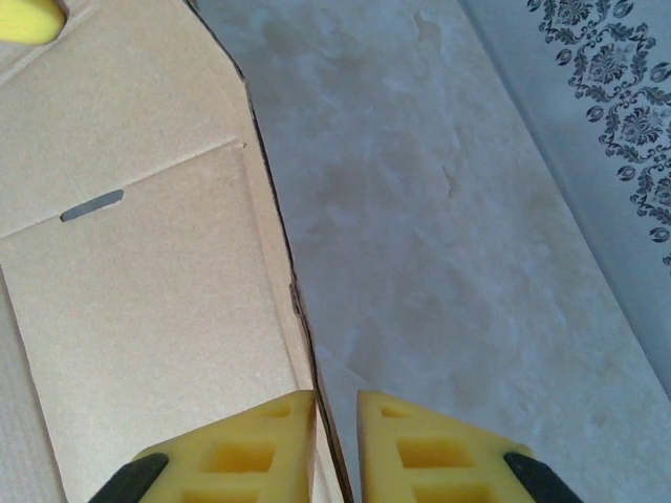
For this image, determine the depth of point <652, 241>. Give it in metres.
Around 0.358 m.
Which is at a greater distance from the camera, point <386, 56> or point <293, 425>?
Point <386, 56>.
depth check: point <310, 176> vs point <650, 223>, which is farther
Point <650, 223>.
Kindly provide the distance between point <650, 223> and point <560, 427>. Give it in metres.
Around 0.193 m.
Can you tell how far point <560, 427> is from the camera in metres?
Around 0.317 m.
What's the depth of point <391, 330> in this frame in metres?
Around 0.292 m.
